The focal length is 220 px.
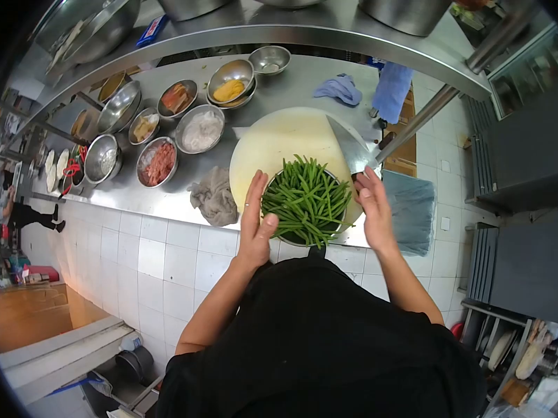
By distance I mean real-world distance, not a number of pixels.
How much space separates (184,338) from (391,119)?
752 mm

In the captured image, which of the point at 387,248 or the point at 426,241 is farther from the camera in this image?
the point at 426,241

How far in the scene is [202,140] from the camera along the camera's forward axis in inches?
23.84

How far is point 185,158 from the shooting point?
653mm

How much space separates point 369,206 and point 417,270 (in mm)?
1337

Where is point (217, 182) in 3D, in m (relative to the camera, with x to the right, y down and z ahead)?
(-0.184, -0.082, 0.625)

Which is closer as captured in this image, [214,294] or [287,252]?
[214,294]

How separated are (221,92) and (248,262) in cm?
54.0

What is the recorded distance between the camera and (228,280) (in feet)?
1.23

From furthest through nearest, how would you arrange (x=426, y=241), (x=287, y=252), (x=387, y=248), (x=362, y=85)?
(x=287, y=252) > (x=426, y=241) > (x=362, y=85) > (x=387, y=248)

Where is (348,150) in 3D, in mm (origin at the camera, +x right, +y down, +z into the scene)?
(173, -150, 509)

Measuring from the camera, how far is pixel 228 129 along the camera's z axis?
672 millimetres

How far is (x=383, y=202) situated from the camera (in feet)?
1.15

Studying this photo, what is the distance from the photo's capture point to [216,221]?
1.963ft

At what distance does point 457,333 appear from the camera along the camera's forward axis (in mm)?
998

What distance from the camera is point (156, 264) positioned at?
1373 millimetres

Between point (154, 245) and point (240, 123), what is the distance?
120.5cm

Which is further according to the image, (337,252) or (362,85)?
(337,252)

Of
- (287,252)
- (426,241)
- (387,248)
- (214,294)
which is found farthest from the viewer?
(287,252)

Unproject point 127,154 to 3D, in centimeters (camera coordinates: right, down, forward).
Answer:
(-63.3, -23.4, 71.1)

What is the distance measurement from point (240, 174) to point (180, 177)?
0.849 ft

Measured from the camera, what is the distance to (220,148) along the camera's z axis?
2.183 ft

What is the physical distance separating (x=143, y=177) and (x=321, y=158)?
56.2 centimetres
